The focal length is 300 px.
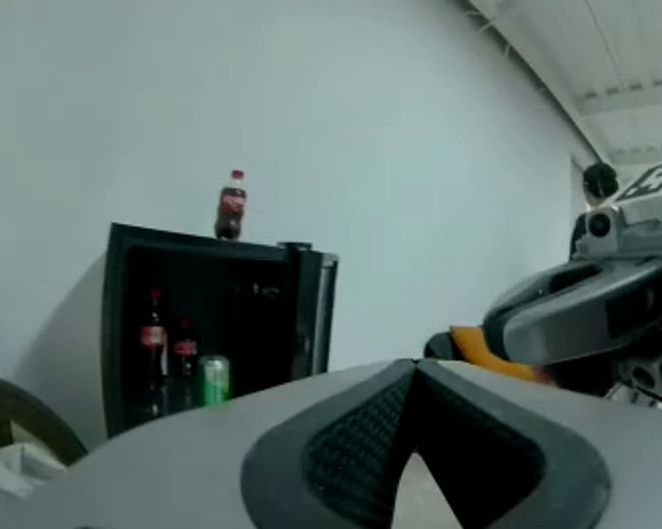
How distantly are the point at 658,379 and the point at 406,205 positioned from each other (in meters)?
1.30

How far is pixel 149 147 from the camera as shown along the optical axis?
2.699 ft

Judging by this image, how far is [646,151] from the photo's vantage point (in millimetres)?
2526

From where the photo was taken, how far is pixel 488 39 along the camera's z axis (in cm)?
159.9

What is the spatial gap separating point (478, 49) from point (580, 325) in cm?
221.8

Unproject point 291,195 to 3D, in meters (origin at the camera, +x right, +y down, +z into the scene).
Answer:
(-0.144, -0.244, 1.079)

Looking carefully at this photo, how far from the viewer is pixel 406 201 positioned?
135.5 cm

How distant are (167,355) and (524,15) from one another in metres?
2.76

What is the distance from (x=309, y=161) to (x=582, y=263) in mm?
1037

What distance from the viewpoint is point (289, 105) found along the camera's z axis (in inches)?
40.36

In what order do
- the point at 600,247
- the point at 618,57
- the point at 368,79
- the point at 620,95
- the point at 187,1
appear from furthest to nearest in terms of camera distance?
1. the point at 620,95
2. the point at 618,57
3. the point at 368,79
4. the point at 187,1
5. the point at 600,247

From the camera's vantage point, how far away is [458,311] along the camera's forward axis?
1618mm

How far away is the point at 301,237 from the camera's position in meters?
1.11

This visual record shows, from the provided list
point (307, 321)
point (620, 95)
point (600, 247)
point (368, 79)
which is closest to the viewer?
point (600, 247)

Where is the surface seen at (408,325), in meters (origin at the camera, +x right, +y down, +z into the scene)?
(0.361, 0.301, 1.427)

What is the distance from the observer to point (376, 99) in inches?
47.34

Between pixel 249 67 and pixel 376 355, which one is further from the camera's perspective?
pixel 376 355

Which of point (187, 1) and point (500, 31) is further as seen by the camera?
point (500, 31)

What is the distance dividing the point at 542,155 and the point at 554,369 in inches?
108.18

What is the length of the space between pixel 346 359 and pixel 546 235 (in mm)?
2135

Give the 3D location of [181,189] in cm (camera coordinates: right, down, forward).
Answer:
(-45.8, -21.4, 89.2)

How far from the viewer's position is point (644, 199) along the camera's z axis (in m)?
0.12

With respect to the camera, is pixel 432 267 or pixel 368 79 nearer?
pixel 368 79
